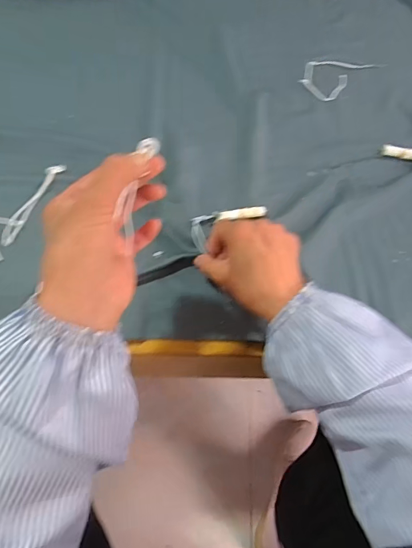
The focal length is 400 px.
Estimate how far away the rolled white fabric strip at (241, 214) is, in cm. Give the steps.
Opposite edges: (216, 215), (267, 212)
True size ≈ 6.4 cm
Size in the image = √((267 − 216)² + (215 − 212)²) = 51 px
Distance = focal length × true size / size in the image = 400 × 6.4 / 51 = 50.2 cm
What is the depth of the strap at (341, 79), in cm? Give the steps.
Opposite edges: (310, 61), (378, 67)
True size ≈ 11.6 cm
Size in the image = √((378 − 310)² + (67 − 61)²) = 68 px
Distance = focal length × true size / size in the image = 400 × 11.6 / 68 = 68.2 cm
